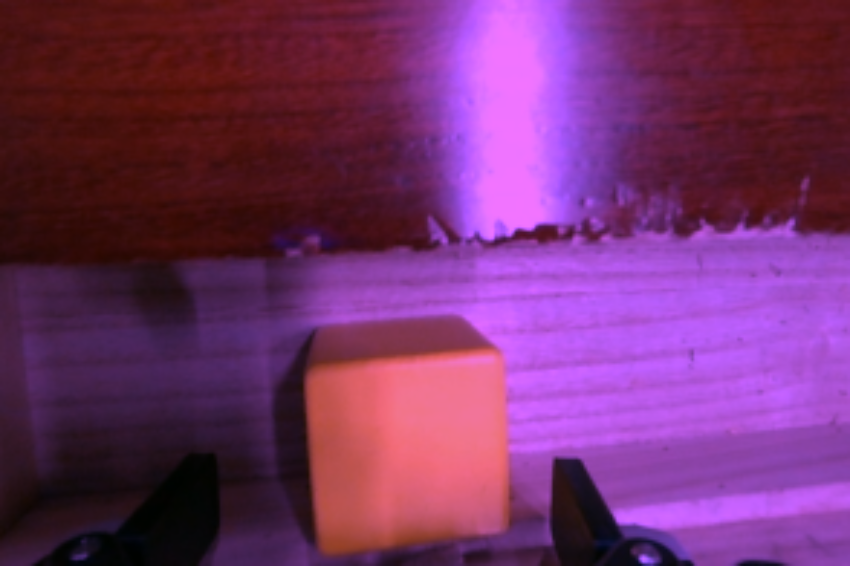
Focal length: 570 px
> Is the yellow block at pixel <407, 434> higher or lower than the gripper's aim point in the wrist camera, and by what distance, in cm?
up 1.9
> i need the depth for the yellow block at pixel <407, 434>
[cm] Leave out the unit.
14.3
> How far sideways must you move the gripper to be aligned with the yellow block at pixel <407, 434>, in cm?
right 0.5
